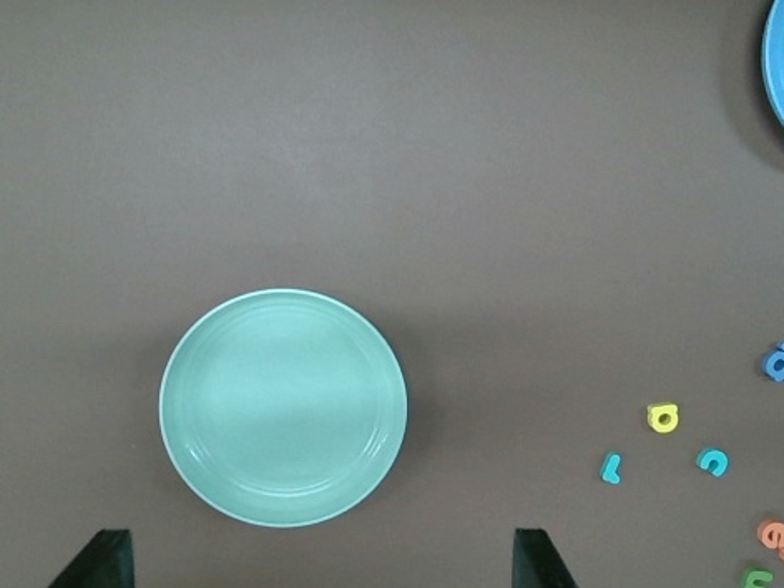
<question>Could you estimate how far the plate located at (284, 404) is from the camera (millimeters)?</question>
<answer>Estimated at 538 millimeters.</answer>
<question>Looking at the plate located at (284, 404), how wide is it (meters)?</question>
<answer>About 0.20 meters across.</answer>
